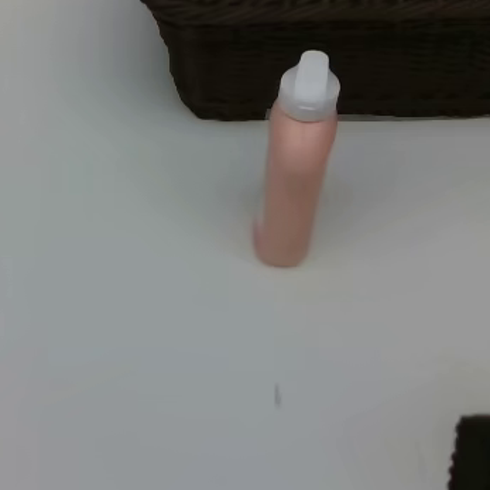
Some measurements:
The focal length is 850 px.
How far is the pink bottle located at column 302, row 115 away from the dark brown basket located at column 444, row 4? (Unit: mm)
125
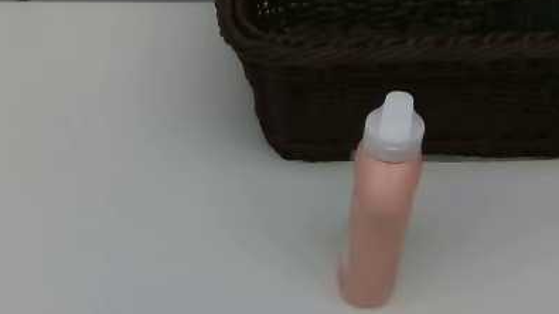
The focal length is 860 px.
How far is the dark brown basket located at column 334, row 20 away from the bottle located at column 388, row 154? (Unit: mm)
265
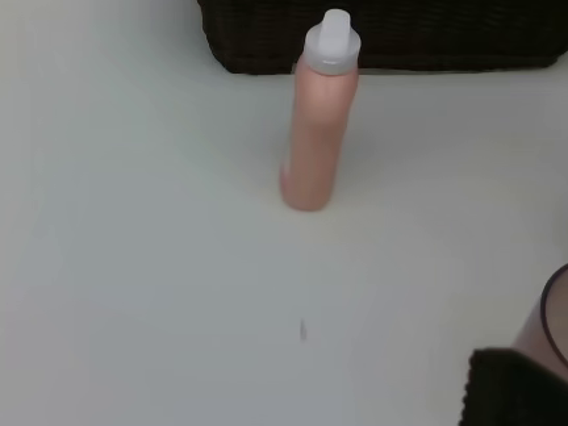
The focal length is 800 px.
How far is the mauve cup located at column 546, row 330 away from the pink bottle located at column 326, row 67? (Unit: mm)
159
